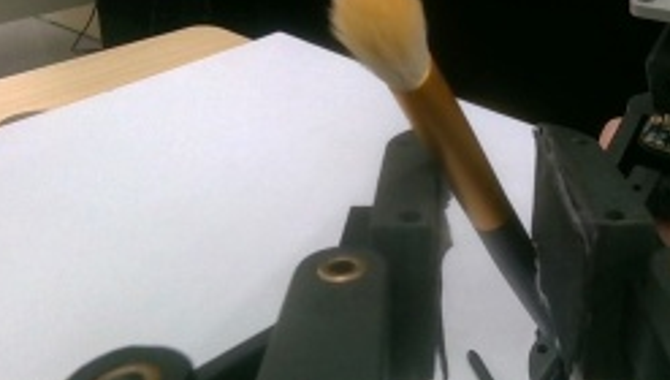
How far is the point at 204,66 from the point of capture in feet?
1.76

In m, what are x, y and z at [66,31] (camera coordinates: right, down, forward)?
(-0.843, -0.511, 1.994)

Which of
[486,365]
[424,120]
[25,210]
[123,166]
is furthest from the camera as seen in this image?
[123,166]

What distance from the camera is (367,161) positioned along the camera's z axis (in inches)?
17.06

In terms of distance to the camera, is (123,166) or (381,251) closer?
(381,251)

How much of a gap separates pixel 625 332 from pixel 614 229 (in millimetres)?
15

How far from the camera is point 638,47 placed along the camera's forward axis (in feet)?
2.96

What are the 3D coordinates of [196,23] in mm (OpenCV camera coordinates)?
(-340, -420, 1517)

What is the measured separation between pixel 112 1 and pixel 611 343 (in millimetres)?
1468

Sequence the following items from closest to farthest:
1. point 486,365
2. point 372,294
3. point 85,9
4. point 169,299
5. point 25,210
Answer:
point 372,294
point 486,365
point 169,299
point 25,210
point 85,9

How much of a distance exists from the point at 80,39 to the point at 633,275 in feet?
7.11

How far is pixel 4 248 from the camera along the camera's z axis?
13.11 inches

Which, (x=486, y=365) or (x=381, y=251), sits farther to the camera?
(x=486, y=365)

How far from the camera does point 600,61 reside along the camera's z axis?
959mm

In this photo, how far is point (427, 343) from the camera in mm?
78

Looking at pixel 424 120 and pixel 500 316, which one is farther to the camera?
pixel 500 316

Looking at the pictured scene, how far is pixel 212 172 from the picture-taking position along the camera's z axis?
15.96 inches

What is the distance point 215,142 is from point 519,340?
249 mm

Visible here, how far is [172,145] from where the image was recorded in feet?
1.40

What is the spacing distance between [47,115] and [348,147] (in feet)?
0.69

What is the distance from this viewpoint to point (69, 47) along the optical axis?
1.98 meters

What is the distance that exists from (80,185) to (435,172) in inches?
13.18

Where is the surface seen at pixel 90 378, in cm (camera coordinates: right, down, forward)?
(-2.2, 1.7, 6.0)
